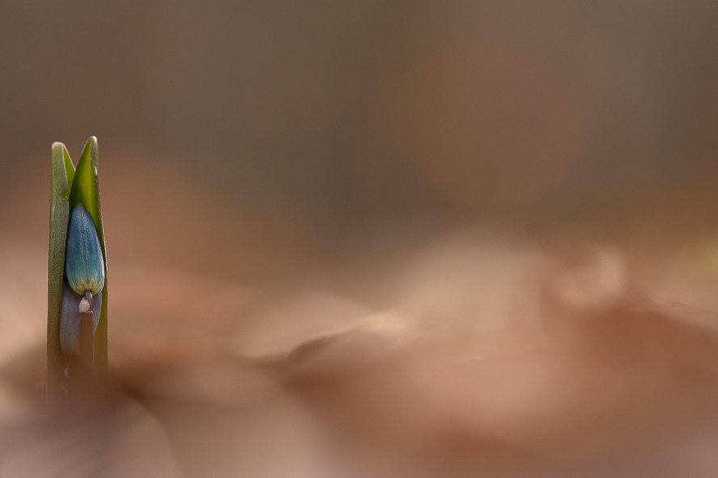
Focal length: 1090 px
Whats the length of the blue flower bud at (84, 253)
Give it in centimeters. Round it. ~1 cm
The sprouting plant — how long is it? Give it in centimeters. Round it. ~3 cm
